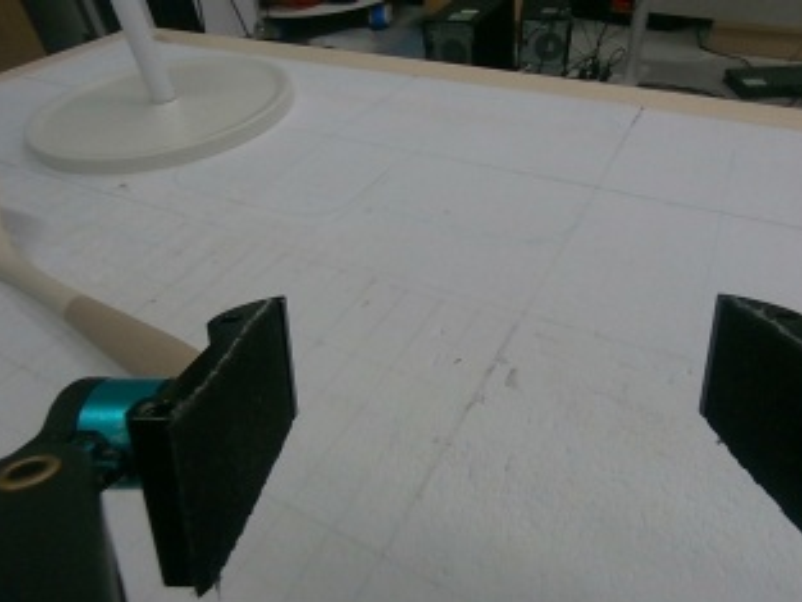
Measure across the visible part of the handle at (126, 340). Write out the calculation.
Actual size ≈ 2.1 cm
Endpoints: (116, 360), (136, 321)
Apparent size = √((136 − 116)² + (360 − 321)²) = 44 px
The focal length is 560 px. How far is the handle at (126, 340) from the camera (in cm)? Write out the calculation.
Depth = focal length × actual size / apparent size = 560 × 2.1 / 44 = 26.7 cm
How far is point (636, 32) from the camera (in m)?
1.859
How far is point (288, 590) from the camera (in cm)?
17.4
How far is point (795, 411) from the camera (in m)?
0.081
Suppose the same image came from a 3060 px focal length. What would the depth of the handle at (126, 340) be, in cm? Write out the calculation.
Depth = focal length × actual size / apparent size = 3060 × 2.1 / 44 = 146.0 cm
